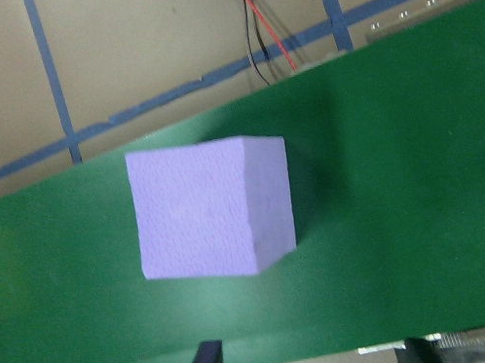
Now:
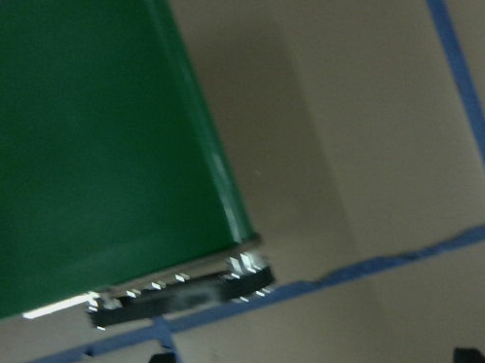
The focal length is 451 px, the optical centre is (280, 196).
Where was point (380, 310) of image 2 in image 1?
out of view
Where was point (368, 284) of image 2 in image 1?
out of view
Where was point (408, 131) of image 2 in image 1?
out of view
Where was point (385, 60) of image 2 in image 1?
out of view
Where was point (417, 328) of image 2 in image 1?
out of view
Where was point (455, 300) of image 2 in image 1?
out of view
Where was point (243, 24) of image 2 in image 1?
out of view
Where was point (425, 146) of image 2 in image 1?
out of view
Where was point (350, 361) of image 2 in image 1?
out of view
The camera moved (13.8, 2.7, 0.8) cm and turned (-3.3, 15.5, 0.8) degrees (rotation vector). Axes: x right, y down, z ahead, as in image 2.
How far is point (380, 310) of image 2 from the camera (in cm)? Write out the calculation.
Same point in image 1: out of view, so can't triangulate
Depth ≈ 30.2 cm
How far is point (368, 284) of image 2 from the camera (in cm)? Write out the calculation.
Same point in image 1: out of view, so can't triangulate
Depth ≈ 30.0 cm
